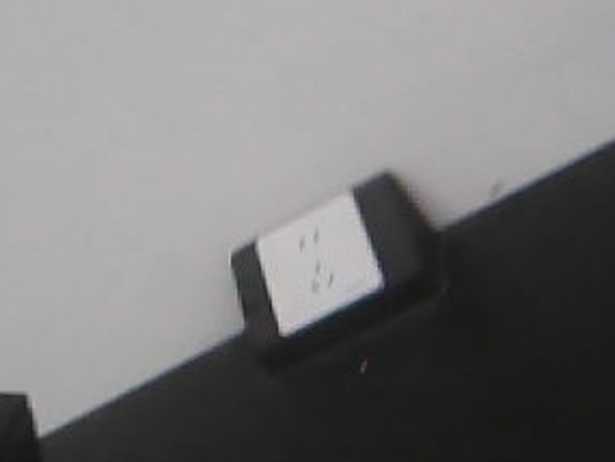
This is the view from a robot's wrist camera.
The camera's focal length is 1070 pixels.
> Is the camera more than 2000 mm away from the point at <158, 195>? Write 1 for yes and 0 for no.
0
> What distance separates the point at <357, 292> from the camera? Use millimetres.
Depth: 732 mm.
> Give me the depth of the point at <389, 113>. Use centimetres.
Approximately 75.2 cm.
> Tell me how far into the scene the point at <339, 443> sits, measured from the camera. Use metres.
0.654 m.
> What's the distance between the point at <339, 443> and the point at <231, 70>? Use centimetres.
It comes to 26.9 cm.
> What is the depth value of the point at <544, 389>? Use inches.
The point at <544, 389> sits about 22.7 in away.
